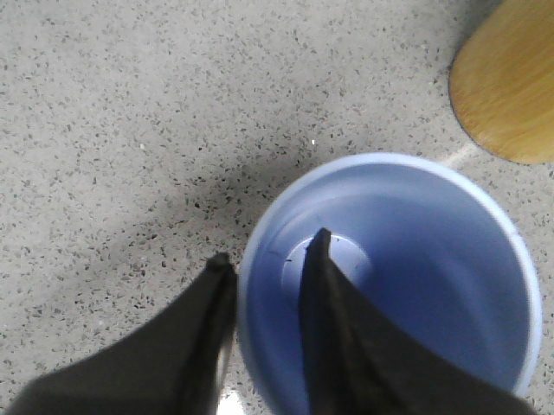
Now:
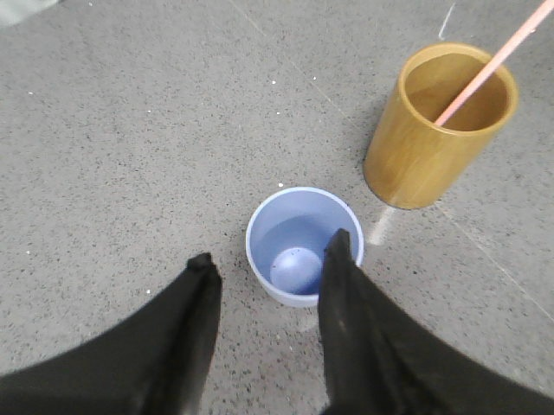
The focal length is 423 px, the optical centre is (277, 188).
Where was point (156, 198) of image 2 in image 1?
[66, 132]
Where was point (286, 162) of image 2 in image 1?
[307, 70]
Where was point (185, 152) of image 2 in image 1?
[120, 44]
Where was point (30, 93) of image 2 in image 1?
out of view
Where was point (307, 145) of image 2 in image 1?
[347, 37]
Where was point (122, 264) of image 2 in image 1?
[8, 258]
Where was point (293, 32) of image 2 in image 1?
out of view
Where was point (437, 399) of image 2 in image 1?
on the gripper
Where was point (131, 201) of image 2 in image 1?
[19, 138]
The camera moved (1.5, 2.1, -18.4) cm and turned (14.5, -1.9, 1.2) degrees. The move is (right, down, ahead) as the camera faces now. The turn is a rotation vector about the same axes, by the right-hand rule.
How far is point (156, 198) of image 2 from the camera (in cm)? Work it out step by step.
Same point in image 1: (66, 132)
Lens distortion: small
With the camera's turn undone = (66, 132) rotated by (-14.5, 1.9, -1.2) degrees = (83, 244)
Shift in x = 83 - 156 = -73 px
Pixels from centre = 83 - 277 = -194 px
Depth = (focal length * move right - pixels from centre * move ahead) / shift = (423 * 1.5 - (-194) * (-18.4)) / (-73) = (634.5 - 3569.6) / (-73) = -2935.1 / (-73) = 40.2 cm
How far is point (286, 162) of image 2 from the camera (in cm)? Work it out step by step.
Same point in image 1: (307, 70)
Lens distortion: small
With the camera's turn undone = (307, 70) rotated by (-14.5, 1.9, -1.2) degrees = (319, 179)
Shift in x = 319 - 286 = 33 px
Pixels from centre = 319 - 277 = 42 px
Depth = (focal length * move right - pixels from centre * move ahead) / shift = (423 * 1.5 - 42 * (-18.4)) / 33 = (634.5 - (-772.8)) / 33 = 1407.3 / 33 = 42.6 cm
